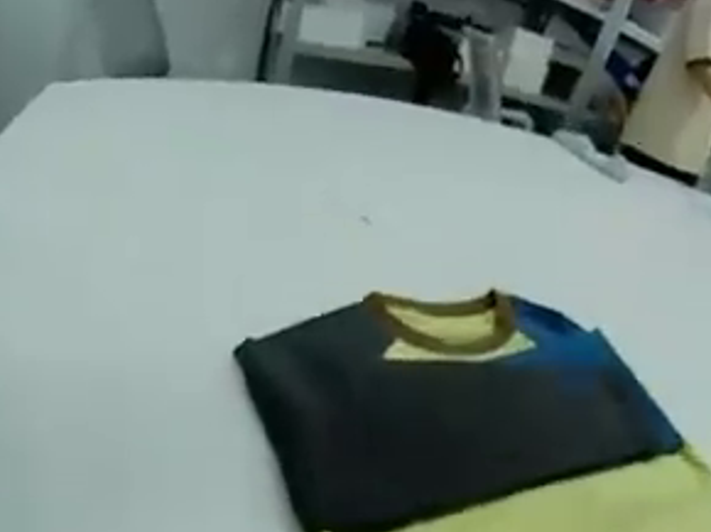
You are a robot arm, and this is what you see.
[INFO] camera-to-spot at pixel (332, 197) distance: 0.60 meters
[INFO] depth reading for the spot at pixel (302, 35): 1.95 meters
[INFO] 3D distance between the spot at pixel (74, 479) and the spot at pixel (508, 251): 0.50 meters
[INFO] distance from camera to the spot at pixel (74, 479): 0.24 meters
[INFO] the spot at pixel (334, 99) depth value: 1.02 meters
